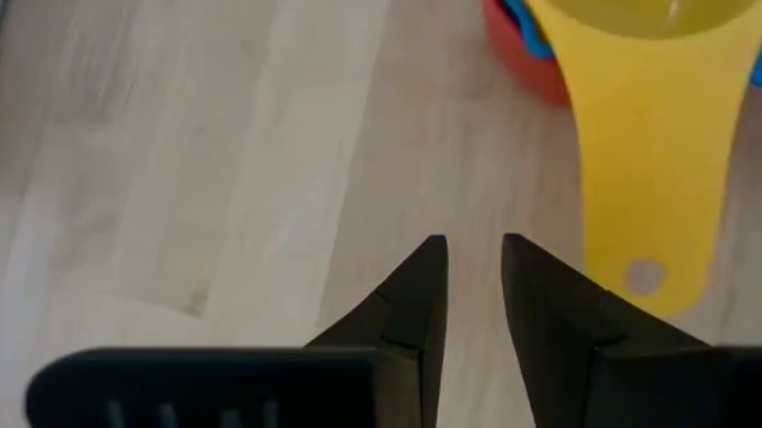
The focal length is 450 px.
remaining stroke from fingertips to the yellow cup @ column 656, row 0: 51 millimetres
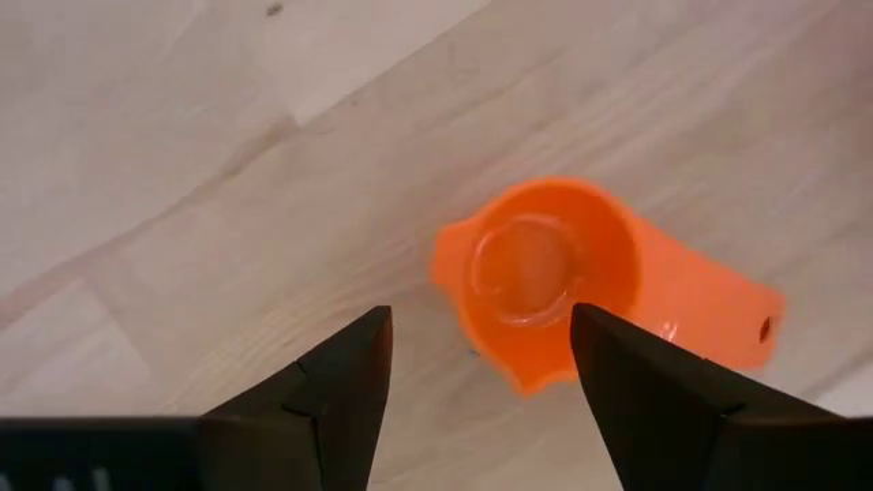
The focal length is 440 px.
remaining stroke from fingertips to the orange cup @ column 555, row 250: 52 millimetres
